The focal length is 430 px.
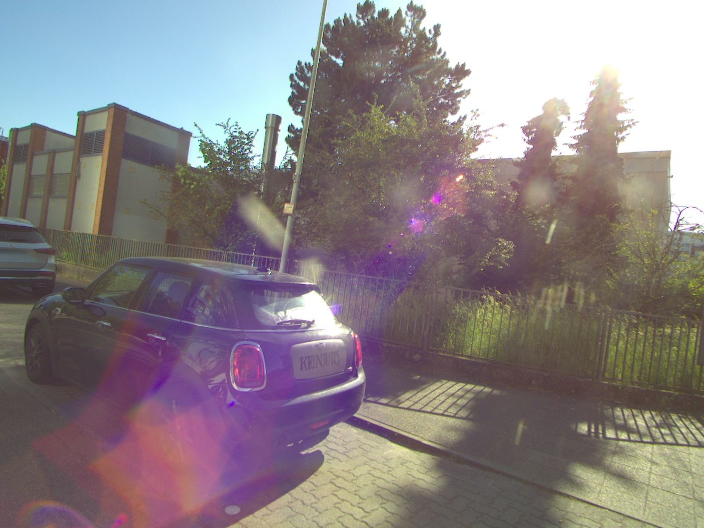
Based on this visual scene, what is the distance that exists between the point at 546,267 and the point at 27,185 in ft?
78.9

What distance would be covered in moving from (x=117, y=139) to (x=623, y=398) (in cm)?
1816

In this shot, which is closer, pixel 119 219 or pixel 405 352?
pixel 405 352

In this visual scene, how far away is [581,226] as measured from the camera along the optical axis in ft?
54.1

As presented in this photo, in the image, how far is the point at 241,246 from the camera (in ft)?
47.8

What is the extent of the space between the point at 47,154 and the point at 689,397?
25.1 metres

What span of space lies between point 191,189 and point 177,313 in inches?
445

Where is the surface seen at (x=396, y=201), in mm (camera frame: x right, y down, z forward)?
(1075, -1445, 10487)

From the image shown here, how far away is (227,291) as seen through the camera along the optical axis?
10.7 ft

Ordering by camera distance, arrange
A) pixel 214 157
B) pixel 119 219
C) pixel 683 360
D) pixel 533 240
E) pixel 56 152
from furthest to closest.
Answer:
1. pixel 56 152
2. pixel 119 219
3. pixel 533 240
4. pixel 214 157
5. pixel 683 360

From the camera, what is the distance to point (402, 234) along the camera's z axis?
10.2 meters

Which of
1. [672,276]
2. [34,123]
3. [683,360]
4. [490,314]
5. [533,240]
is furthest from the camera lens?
[34,123]

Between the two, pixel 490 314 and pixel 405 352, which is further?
pixel 490 314

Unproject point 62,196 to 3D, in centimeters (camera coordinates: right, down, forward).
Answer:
(-1270, -284, 1943)

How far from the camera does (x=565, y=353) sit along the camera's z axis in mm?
7193

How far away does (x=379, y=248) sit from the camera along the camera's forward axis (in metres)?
11.0

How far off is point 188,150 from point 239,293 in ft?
59.1

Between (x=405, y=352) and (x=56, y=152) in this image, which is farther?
(x=56, y=152)

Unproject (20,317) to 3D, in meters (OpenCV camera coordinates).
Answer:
(-5.70, 0.89, 7.57)

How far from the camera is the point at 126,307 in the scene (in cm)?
370

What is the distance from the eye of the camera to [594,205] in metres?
16.3

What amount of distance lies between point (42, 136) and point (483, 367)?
24.6 m

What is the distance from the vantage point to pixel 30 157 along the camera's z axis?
71.9ft
